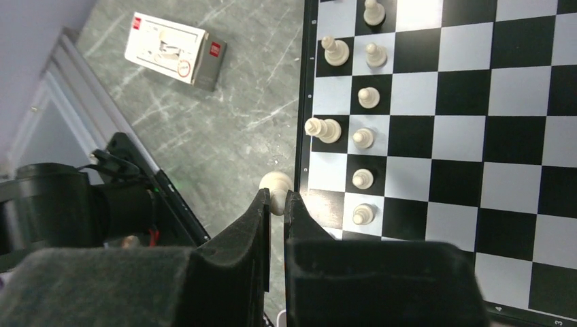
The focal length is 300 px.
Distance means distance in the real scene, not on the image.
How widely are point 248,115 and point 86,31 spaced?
1.008 ft

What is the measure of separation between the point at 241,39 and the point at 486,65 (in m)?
0.220

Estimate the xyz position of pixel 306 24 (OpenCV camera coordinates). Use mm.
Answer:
(11, -119, 256)

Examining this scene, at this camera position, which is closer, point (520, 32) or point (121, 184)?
point (520, 32)

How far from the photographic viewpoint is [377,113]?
23.0cm

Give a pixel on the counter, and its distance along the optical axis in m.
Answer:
[224,129], 0.314 m

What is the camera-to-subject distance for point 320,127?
21.1 cm

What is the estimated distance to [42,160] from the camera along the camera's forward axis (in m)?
0.466

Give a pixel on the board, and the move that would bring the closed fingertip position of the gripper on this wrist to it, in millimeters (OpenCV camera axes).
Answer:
(463, 170), offset (125, -13, 57)

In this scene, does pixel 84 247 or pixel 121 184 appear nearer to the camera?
pixel 84 247

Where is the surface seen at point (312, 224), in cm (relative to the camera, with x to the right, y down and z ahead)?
(0.6, 2.0, 9.7)

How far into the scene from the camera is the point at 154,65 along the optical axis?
0.309 metres

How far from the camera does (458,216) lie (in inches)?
8.17

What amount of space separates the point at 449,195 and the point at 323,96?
0.123 m

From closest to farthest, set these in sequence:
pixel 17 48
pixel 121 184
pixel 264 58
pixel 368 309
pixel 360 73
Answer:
1. pixel 368 309
2. pixel 360 73
3. pixel 264 58
4. pixel 121 184
5. pixel 17 48

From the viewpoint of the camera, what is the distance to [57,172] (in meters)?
0.247

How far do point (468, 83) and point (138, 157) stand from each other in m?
0.357

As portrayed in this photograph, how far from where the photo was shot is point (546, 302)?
0.188 metres

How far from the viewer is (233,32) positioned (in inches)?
12.06
